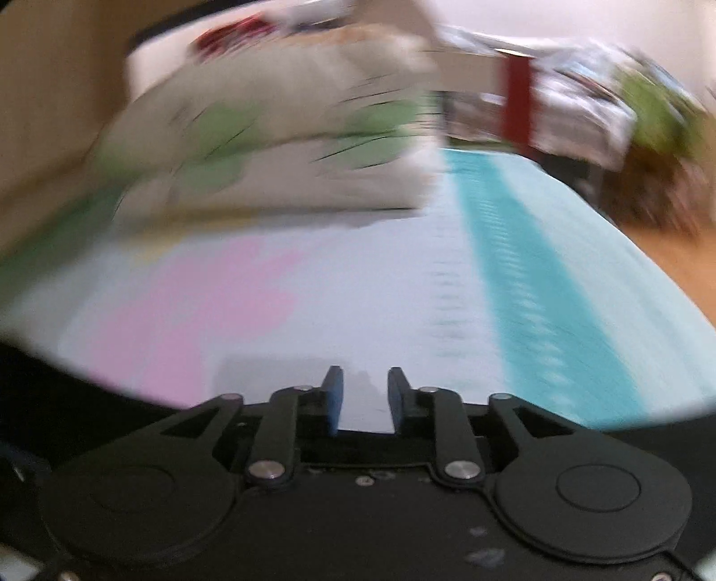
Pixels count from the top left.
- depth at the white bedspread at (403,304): 26.8 cm.
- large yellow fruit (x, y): No large yellow fruit in view.
